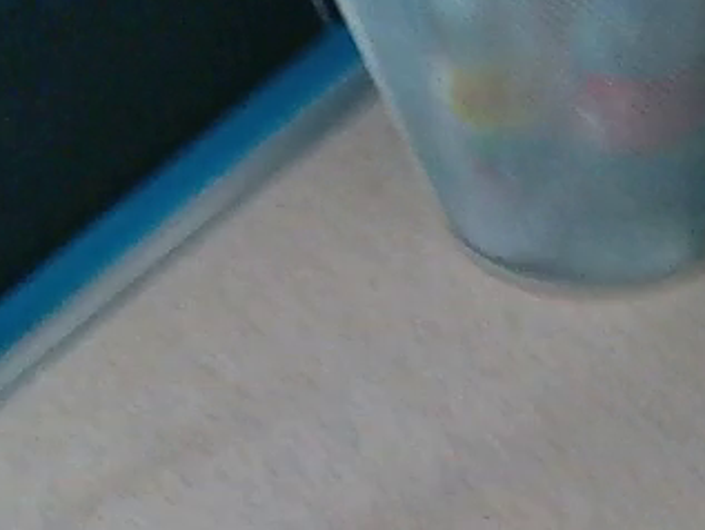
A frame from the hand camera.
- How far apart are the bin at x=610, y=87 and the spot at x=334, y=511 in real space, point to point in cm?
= 25.7
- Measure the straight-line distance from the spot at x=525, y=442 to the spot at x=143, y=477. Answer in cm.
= 23.2
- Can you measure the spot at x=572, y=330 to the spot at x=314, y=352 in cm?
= 15.5
